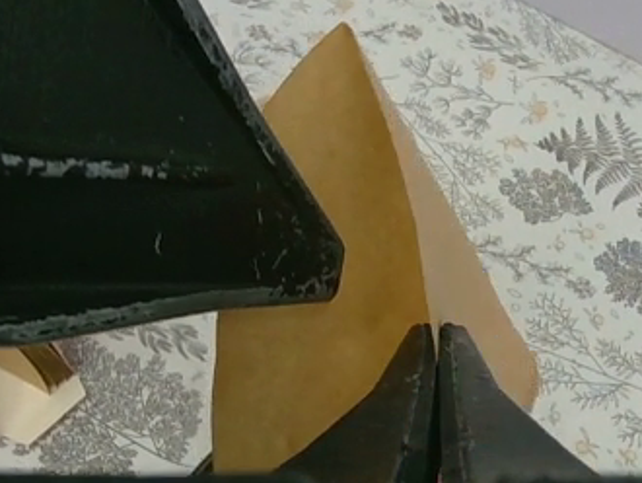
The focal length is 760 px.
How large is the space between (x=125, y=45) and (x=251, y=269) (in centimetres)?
4.5

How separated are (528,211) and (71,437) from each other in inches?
13.81

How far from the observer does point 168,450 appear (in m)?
0.480

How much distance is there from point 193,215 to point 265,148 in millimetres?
17

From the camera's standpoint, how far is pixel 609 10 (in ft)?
2.097

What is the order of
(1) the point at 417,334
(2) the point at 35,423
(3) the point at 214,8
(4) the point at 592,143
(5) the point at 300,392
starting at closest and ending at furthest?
(1) the point at 417,334 → (5) the point at 300,392 → (2) the point at 35,423 → (4) the point at 592,143 → (3) the point at 214,8

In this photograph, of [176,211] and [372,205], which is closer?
[176,211]

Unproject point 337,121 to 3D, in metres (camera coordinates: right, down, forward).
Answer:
(0.004, -0.027, 0.171)

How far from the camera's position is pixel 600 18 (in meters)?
0.653

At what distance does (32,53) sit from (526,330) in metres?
0.462

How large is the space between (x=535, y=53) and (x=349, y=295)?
0.558m

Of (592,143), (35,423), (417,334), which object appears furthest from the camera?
(592,143)

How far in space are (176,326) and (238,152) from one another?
400mm

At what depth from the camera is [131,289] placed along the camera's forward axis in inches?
4.98

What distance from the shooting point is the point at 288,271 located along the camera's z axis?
14.8 centimetres

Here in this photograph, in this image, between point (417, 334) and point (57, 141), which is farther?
point (417, 334)

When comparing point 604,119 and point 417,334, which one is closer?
point 417,334

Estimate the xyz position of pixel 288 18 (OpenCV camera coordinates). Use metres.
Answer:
(-0.025, -0.189, 0.660)

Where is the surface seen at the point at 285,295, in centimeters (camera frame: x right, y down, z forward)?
(-0.6, 1.0, 14.8)

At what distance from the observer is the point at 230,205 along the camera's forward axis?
136mm

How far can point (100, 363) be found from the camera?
1.660ft

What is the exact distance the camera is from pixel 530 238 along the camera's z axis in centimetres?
56.2

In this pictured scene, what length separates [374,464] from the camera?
0.266ft
